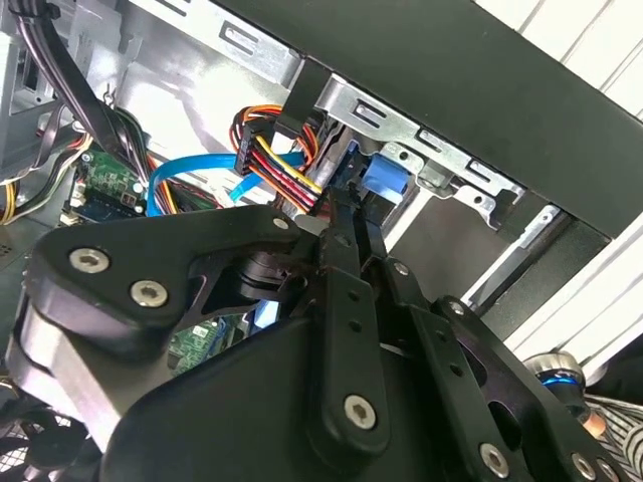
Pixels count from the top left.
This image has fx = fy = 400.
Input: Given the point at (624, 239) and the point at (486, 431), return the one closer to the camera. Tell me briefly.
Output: the point at (486, 431)
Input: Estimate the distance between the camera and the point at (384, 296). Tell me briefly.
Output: That's 4.6 inches.
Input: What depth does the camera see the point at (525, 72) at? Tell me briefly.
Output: Estimated at 4.7 inches.
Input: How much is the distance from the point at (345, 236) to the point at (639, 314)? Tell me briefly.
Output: I'd say 16.1 inches.
